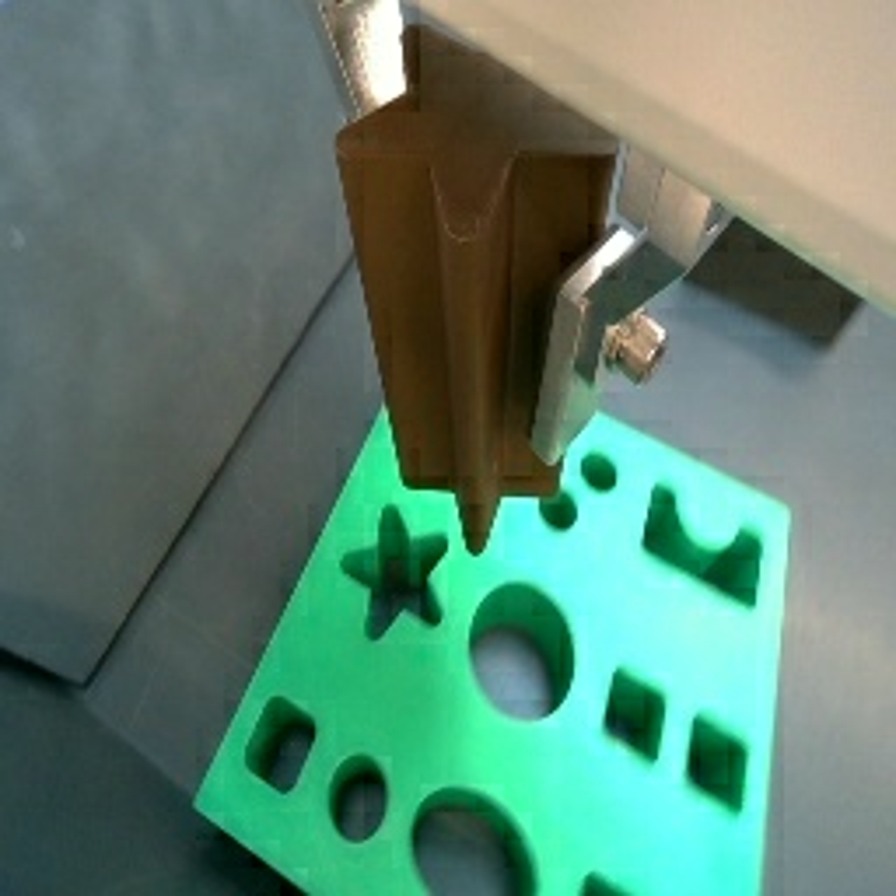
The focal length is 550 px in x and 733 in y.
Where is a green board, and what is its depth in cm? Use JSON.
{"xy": [649, 593], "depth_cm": 28.6}
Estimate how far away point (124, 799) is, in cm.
24.1
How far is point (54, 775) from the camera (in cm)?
22.4
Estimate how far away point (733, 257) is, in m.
0.425
